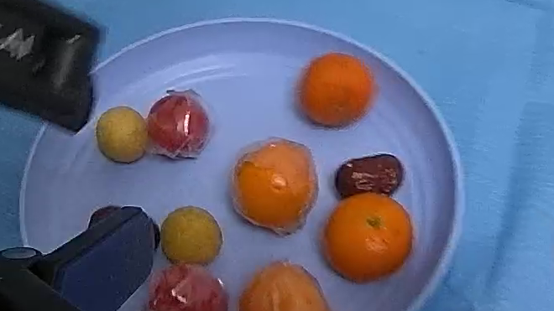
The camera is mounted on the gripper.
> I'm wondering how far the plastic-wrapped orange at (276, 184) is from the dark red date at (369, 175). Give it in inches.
1.8 in
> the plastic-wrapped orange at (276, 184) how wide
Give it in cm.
3.8 cm
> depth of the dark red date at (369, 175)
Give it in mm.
281 mm
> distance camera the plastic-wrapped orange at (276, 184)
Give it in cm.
25.8 cm
